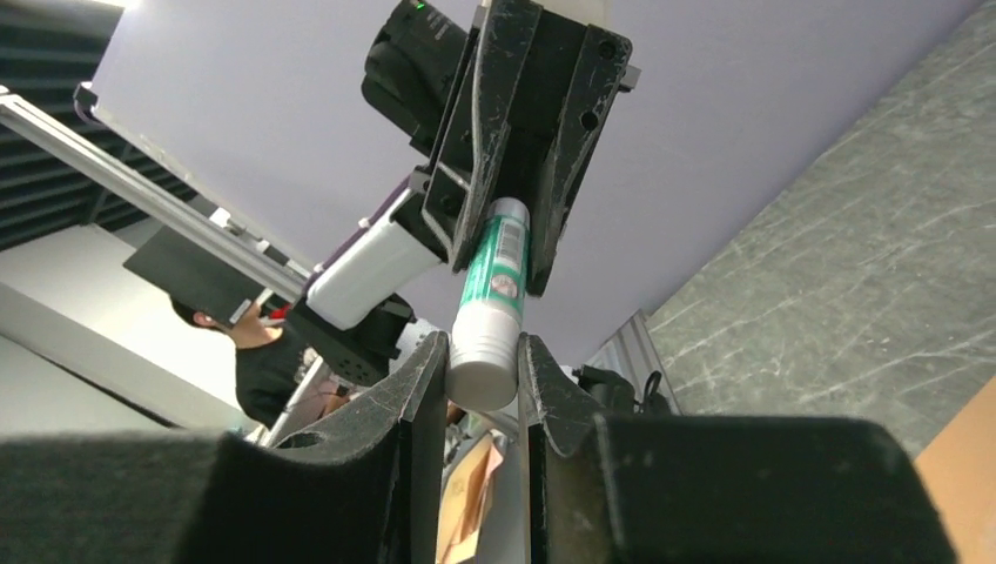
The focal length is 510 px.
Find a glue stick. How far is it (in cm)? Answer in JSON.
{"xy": [482, 376], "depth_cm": 12.8}
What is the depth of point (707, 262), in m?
0.786
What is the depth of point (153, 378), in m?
3.132
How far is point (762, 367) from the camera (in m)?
0.552
